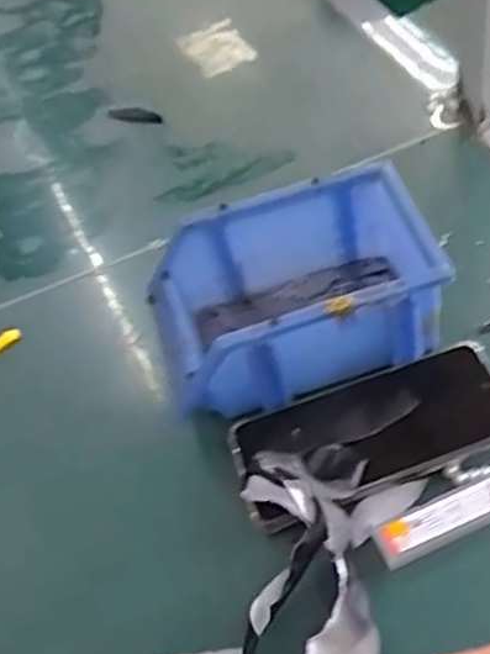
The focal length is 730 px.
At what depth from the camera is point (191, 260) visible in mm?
530

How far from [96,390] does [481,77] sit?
0.385 meters

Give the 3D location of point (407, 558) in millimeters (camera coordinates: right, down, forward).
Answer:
(88, 127, 380)

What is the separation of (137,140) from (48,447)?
1.106 ft

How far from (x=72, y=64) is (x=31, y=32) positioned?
4.67 inches

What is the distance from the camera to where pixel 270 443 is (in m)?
0.429

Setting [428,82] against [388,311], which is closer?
[388,311]

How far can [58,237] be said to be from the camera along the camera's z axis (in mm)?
654

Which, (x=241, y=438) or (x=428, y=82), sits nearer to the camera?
(x=241, y=438)

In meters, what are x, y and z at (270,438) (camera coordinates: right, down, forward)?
(0.016, 0.067, 0.433)

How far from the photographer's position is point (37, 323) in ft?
1.909

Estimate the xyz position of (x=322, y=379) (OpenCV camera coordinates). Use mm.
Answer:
(51, 34, 467)

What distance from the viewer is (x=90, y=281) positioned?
23.63 inches

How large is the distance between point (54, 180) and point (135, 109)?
0.369 ft

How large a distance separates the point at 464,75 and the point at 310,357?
12.98 inches

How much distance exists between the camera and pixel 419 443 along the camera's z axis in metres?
0.414

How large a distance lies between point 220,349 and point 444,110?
36.8 centimetres

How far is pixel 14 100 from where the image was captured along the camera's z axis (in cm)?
87.0

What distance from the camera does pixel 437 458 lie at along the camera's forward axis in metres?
0.407

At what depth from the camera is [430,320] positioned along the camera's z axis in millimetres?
458
